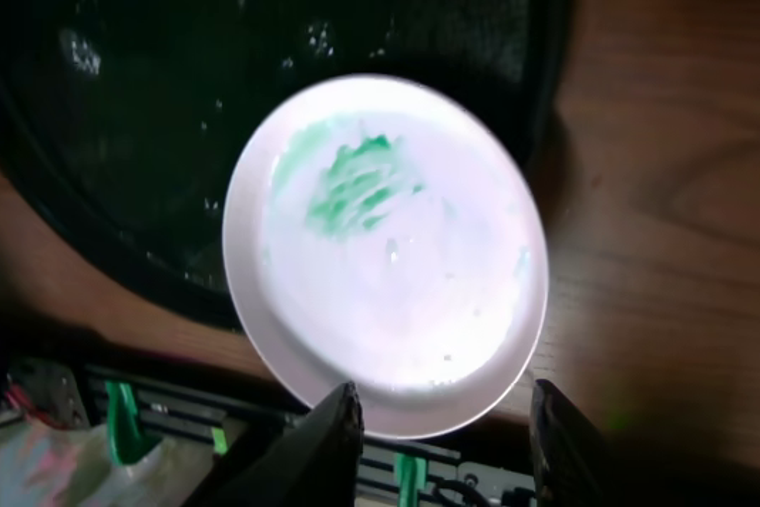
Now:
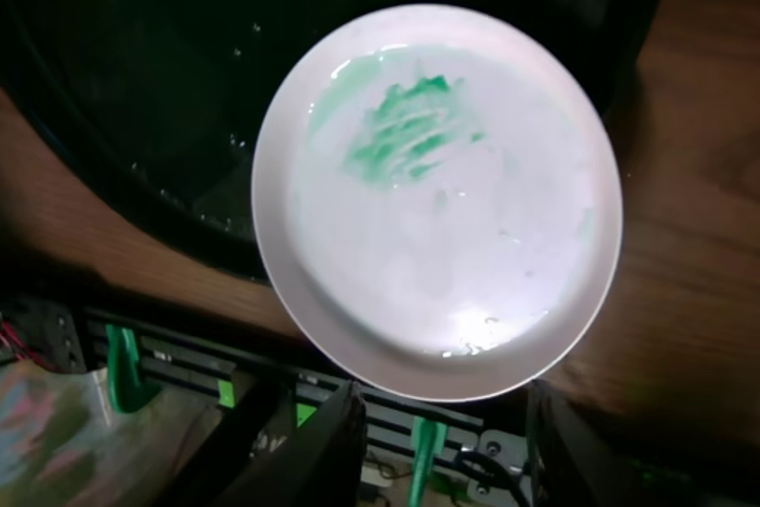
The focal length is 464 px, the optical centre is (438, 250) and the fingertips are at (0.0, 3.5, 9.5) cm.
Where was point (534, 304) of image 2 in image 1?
[484, 340]
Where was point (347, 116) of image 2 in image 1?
[305, 175]
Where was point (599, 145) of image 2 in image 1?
[521, 191]
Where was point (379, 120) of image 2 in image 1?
[332, 178]
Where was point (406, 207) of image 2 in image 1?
[362, 255]
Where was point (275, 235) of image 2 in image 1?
[248, 287]
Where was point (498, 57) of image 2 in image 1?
[429, 116]
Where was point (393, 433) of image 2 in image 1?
[377, 470]
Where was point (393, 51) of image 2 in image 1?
[338, 116]
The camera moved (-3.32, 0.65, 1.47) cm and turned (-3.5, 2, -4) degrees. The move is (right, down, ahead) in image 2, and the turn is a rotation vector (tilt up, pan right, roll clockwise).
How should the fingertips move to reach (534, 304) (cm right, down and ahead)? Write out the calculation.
Match in image 1: (484, 340)
Lens distortion: small
Corrected for the turn = (484, 340) rotated by (3.5, -2, 4) degrees = (462, 313)
Shift in x = 462 − 534 = -72 px
Pixels from centre = 462 − 438 = 24 px
Depth = (focal length × move right − pixels from centre × move ahead) ÷ shift = (464 × (-3.32) − 24 × 1.47) ÷ (-72) = (-1540.48 − 35.28) ÷ (-72) = -1575.76 ÷ (-72) = 21.9 cm
Right of the camera = (x − centre x) × depth ÷ focal length = (534 − 438) × 21.9 ÷ 464 = 4.5 cm
Down from the camera = (y − centre y) × depth ÷ focal length = (304 − 250) × 21.9 ÷ 464 = 2.5 cm
From the fingertips = (right, down, depth) − fingertips = (4.5, 2.5, 21.9) − (0.0, 3.5, 9.5) = (4.5, -1.0, 12.4) cm
Between the fingers? no
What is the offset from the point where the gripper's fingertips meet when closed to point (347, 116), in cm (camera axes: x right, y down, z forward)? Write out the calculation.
Match in image 1: (305, 175)
Lens distortion: small
Corrected for the turn = (305, 175) rotated by (3.5, -2, 4) degrees = (292, 135)
Shift in x = 292 − 347 = -55 px
Pixels from centre = 292 − 438 = -146 px
Depth = (focal length × move right − pixels from centre × move ahead) ÷ shift = (464 × (-3.32) − (-146) × 1.47) ÷ (-55) = (-1540.48 − (-214.62)) ÷ (-55) = -1325.86 ÷ (-55) = 24.1 cm
Right of the camera = (x − centre x) × depth ÷ focal length = (347 − 438) × 24.1 ÷ 464 = -4.7 cm
Down from the camera = (y − centre y) × depth ÷ focal length = (116 − 250) × 24.1 ÷ 464 = -7.0 cm
From the fingertips = (right, down, depth) − fingertips = (-4.7, -7.0, 24.1) − (0.0, 3.5, 9.5) = (-4.7, -10.5, 14.6) cm
Between the fingers? no
